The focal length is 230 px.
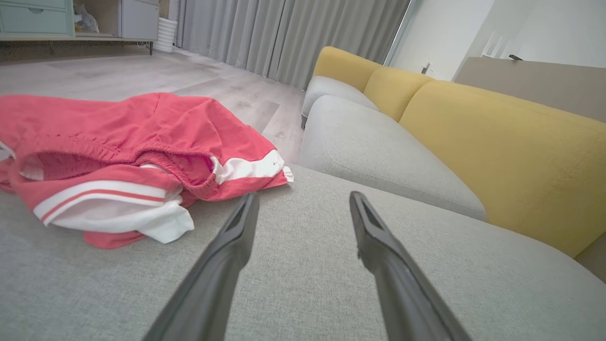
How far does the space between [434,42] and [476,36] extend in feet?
1.986

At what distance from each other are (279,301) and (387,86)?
2.136 m

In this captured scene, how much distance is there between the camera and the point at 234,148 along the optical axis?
31.5 cm

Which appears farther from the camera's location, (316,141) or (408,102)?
(408,102)

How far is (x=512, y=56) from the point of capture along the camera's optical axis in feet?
3.923

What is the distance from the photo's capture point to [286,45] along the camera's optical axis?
3.221 metres

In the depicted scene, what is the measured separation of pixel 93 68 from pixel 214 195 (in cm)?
207.6

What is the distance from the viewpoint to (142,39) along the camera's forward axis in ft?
6.984

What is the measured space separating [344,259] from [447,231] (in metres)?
0.235

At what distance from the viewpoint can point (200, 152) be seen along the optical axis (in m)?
0.230

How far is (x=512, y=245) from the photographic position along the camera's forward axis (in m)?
0.433

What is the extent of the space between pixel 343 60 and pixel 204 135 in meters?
2.690

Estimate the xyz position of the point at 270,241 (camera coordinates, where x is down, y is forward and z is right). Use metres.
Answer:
(0.065, 0.249, -0.035)

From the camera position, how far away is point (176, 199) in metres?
0.222

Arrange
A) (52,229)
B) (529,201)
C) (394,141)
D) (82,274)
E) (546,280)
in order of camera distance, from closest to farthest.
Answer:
(82,274) → (52,229) → (546,280) → (529,201) → (394,141)

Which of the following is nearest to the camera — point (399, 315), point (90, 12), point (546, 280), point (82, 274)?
point (399, 315)

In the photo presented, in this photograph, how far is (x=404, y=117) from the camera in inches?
60.92

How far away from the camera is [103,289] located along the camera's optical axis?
0.542 ft

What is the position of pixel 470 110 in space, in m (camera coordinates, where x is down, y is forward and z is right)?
(-0.306, 0.983, 0.722)

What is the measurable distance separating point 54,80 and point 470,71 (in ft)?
8.407

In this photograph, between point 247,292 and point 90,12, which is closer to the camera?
point 247,292

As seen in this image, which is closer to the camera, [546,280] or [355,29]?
[546,280]

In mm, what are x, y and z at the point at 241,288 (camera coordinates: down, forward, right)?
(92, 197, -53)
